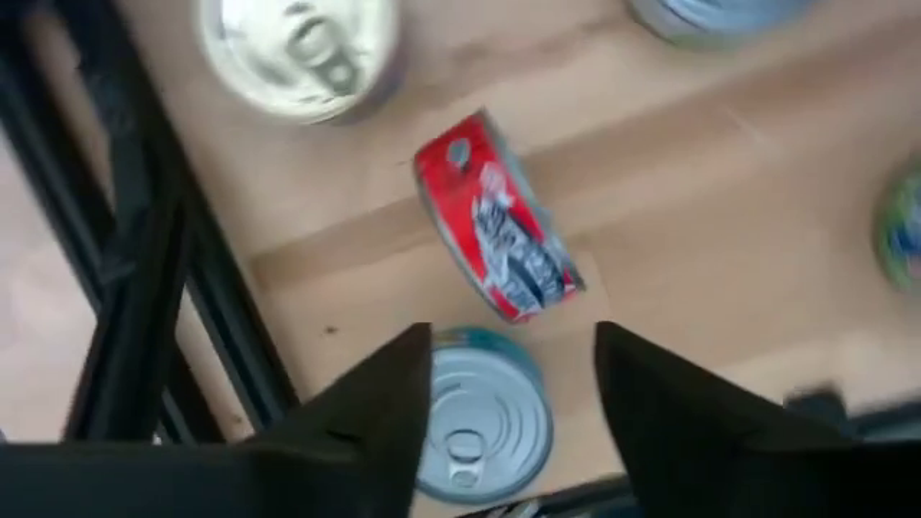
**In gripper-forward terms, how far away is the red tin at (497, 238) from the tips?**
2.5 inches

